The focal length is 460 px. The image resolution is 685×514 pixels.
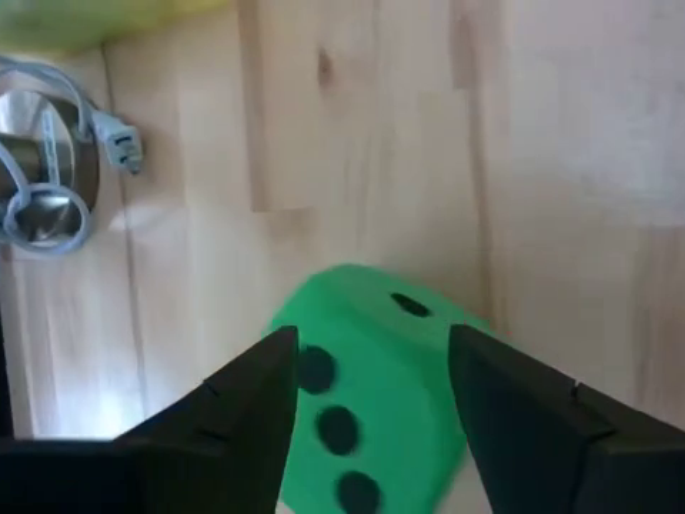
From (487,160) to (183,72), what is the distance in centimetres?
17.2

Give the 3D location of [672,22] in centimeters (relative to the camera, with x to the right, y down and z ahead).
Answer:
(12.1, -8.6, 17.1)

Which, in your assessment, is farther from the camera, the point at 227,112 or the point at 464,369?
the point at 227,112

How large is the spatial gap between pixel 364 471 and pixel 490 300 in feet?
0.317

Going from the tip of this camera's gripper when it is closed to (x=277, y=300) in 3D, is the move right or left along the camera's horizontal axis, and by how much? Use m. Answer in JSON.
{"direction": "left", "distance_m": 0.042}

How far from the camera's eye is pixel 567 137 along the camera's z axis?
186mm

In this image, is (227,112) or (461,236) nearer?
(461,236)

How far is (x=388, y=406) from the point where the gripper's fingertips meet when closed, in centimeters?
3.4

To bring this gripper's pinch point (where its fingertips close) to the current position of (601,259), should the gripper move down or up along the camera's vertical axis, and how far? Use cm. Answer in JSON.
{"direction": "up", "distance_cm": 1.9}

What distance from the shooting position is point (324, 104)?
22.4cm

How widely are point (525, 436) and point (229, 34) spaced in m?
0.240

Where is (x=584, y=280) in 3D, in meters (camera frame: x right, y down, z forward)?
(0.098, 0.010, 0.188)

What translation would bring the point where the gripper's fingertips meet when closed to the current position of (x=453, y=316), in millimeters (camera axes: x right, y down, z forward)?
(34, 2, 66)

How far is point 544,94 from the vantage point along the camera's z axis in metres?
0.188

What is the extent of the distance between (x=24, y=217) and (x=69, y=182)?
3.4cm

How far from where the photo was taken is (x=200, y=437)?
5.7 centimetres

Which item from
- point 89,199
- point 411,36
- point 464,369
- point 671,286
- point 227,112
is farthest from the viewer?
point 89,199

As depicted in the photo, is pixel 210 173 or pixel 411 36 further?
pixel 210 173

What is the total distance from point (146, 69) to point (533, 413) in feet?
0.901

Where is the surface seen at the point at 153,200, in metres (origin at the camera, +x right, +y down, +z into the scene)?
(-0.111, -0.033, 0.269)

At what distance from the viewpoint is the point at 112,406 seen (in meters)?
0.295

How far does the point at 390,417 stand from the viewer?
0.441 ft

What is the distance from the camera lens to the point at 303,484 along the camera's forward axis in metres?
0.148

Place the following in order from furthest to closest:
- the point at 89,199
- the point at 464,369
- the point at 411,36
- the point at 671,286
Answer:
the point at 89,199 → the point at 411,36 → the point at 671,286 → the point at 464,369

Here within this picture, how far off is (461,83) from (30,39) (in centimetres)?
24.1

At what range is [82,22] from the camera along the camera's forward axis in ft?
0.805

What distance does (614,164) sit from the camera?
181 mm
